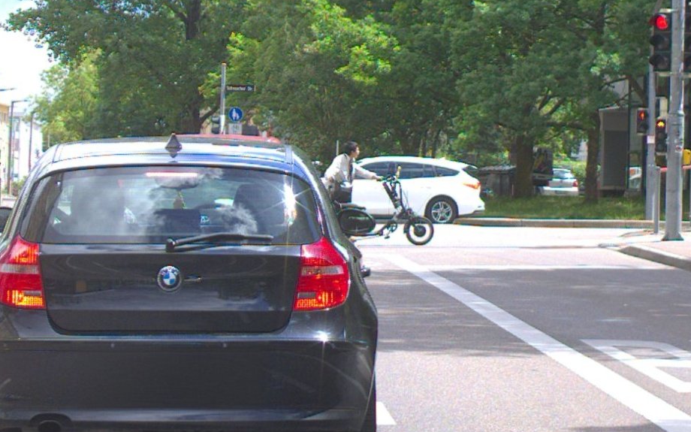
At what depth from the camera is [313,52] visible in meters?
78.8

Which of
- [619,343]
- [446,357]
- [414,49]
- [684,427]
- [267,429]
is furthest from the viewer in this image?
[414,49]

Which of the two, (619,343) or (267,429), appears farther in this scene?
(619,343)

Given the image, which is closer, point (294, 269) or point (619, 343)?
point (294, 269)

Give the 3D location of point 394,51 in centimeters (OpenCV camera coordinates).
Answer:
(134, -443, 6992)

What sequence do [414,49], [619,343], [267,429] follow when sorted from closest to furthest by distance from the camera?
[267,429] → [619,343] → [414,49]

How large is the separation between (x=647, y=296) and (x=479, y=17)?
44.5m

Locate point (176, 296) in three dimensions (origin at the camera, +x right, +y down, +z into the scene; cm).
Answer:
(-66, 31, 1007)

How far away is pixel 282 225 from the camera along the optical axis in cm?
1076

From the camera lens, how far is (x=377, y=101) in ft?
252

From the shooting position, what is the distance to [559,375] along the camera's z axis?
16.0 m

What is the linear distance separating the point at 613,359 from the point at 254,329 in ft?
24.6

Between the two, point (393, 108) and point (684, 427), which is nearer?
point (684, 427)

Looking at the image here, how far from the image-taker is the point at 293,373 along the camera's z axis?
10057mm

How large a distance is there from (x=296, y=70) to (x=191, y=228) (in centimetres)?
6560

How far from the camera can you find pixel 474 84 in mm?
72972

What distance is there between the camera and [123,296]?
10.1 metres

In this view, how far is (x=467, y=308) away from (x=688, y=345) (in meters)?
3.50

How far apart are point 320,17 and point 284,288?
221ft

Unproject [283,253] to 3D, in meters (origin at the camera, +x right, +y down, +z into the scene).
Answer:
(-0.24, 0.15, 10.16)

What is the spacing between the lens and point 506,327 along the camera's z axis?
789 inches

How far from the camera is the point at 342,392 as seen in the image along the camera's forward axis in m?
10.0

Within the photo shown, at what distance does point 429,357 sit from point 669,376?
1.75 metres
